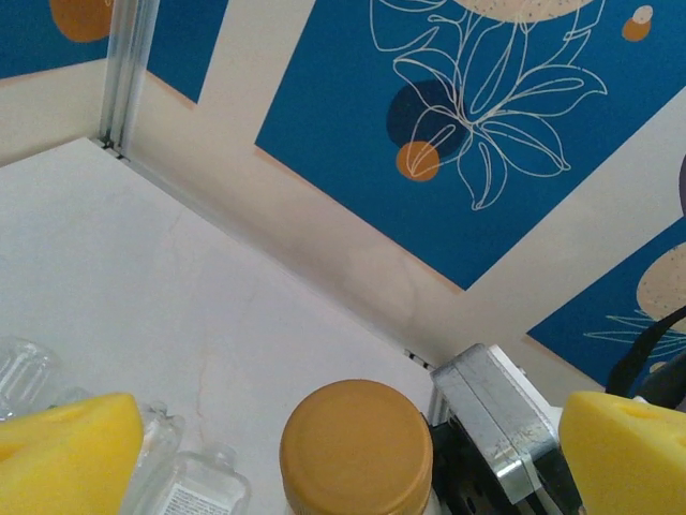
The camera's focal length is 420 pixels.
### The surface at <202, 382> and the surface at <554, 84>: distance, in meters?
0.554

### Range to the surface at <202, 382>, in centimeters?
51.0

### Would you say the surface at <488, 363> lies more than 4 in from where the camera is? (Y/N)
Y

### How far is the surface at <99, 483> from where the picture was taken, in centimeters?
8.0

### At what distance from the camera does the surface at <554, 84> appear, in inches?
19.6

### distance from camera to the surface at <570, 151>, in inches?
20.8

